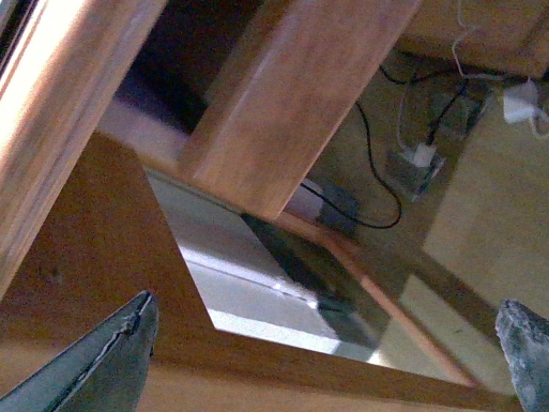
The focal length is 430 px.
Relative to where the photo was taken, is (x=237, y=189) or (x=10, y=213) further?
(x=237, y=189)

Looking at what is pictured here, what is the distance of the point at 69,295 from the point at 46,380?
0.168 meters

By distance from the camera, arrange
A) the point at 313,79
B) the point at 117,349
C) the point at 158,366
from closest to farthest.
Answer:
1. the point at 117,349
2. the point at 313,79
3. the point at 158,366

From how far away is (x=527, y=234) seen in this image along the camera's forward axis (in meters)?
0.732

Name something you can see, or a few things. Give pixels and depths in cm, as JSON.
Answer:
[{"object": "power strip", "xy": [417, 163], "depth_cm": 93.5}]

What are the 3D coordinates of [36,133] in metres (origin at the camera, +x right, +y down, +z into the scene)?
(-0.070, -0.021, 0.128)

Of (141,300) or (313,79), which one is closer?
(141,300)

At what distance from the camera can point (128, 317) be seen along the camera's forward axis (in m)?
0.087

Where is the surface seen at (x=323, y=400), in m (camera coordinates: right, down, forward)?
(0.036, 0.143, 0.308)

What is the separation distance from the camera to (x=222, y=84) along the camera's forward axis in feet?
0.538

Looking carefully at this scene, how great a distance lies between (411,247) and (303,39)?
0.809 metres

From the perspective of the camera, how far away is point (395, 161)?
1.018 m

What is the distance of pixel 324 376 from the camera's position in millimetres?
320

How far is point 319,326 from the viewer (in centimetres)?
79.3

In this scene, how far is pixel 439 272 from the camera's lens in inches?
32.56

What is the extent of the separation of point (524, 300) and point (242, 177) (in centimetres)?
70.5

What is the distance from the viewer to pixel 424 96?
1.028 meters

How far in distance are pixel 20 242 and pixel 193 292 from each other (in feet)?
0.593
